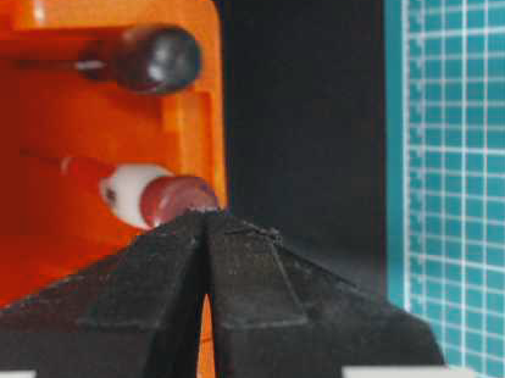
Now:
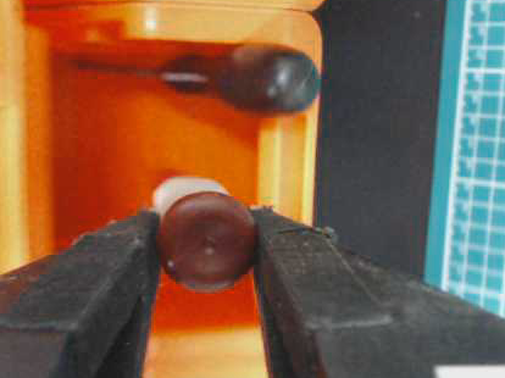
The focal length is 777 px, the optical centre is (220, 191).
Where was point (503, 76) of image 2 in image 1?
[443, 38]
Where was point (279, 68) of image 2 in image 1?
[159, 47]
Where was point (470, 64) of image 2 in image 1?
[411, 29]
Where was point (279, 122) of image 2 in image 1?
[181, 101]
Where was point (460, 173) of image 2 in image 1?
[411, 141]
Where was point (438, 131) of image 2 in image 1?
[387, 100]
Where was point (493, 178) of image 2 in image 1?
[443, 143]
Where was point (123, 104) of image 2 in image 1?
[64, 99]
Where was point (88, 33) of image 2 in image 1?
out of view
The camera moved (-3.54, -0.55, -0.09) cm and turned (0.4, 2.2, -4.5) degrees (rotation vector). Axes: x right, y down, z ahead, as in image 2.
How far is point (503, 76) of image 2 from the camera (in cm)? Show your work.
In image 1: (443, 38)
Lens distortion: small
With the camera's turn undone = (443, 38) rotated by (-0.4, -2.2, 4.5) degrees = (422, 62)
Shift in x = 422 - 503 = -81 px
Pixels from centre = 422 - 220 = 202 px
Depth = (focal length * move right - pixels from centre * move ahead) / shift = (777 * (-3.54) - 202 * (-0.09)) / (-81) = (-2750.58 - (-18.18)) / (-81) = -2732.4 / (-81) = 33.7 cm
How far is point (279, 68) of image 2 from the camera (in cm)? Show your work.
In image 1: (159, 47)
Lens distortion: small
With the camera's turn undone = (159, 47) rotated by (-0.4, -2.2, 4.5) degrees = (140, 47)
Shift in x = 140 - 279 = -139 px
Pixels from centre = 140 - 220 = -80 px
Depth = (focal length * move right - pixels from centre * move ahead) / shift = (777 * (-3.54) - (-80) * (-0.09)) / (-139) = (-2750.58 - 7.2) / (-139) = -2757.78 / (-139) = 19.8 cm
